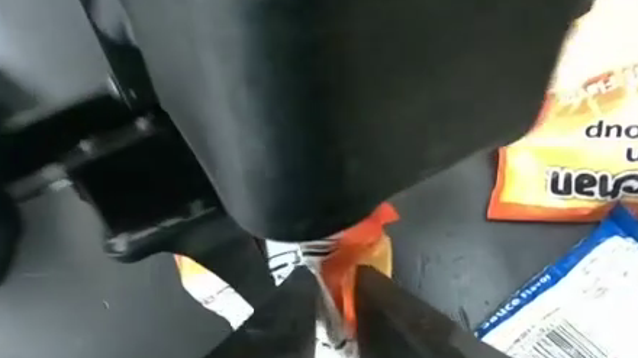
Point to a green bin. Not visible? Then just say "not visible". not visible
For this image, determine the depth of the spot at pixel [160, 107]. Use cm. About 10.2 cm.
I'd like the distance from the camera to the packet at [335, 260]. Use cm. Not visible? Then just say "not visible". About 10.3 cm.
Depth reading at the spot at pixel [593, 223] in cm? About 22.1 cm.
